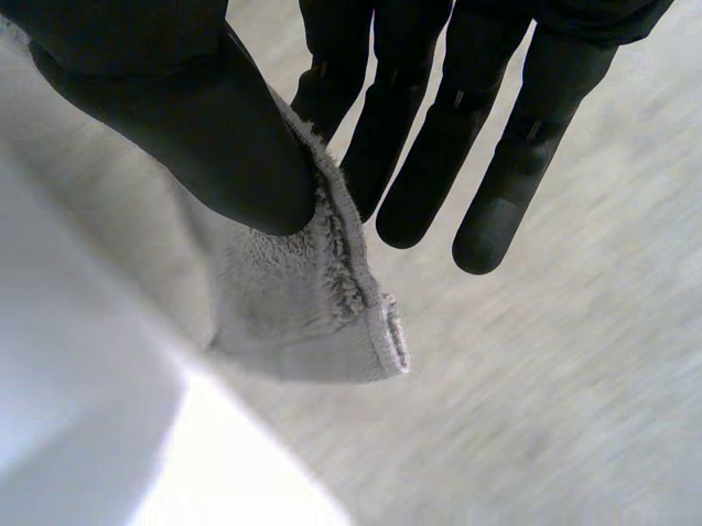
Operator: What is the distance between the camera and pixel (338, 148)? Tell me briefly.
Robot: Maybe 0.550 meters.
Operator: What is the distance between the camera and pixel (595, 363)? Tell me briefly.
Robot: 0.563 meters or so.
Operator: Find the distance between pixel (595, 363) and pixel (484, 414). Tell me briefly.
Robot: About 0.158 meters.
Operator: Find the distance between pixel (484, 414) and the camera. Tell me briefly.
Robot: Looks like 0.580 meters.
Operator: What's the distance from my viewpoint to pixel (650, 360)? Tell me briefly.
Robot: Roughly 0.558 meters from the viewpoint.
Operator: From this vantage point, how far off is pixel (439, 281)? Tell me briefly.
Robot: About 0.563 meters from the camera.
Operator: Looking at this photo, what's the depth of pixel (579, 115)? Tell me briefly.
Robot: 0.527 meters from the camera.
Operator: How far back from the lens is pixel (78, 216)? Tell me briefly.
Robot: It's 0.581 meters away.
